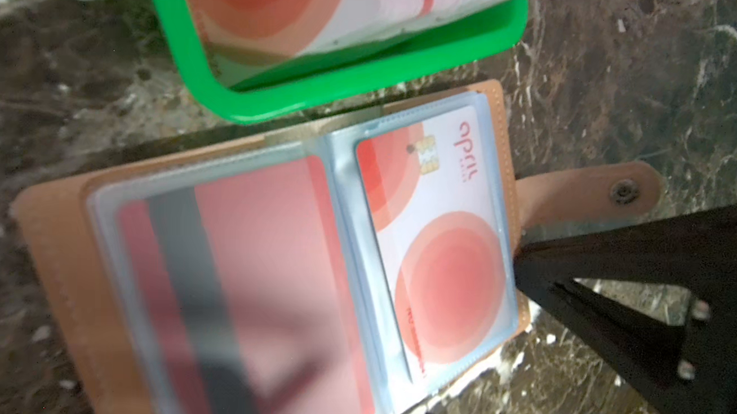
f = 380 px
(1) Suppose each object is pasted where the other one was. Is the white card near column 445, row 266 now to the left or right of the reddish card near column 270, row 289?
Solution: Left.
(2) With zero at the image's left edge, would a horizontal ruler reading at the reddish card near column 270, row 289 exceed one at the white card near column 445, row 266?
Solution: No.
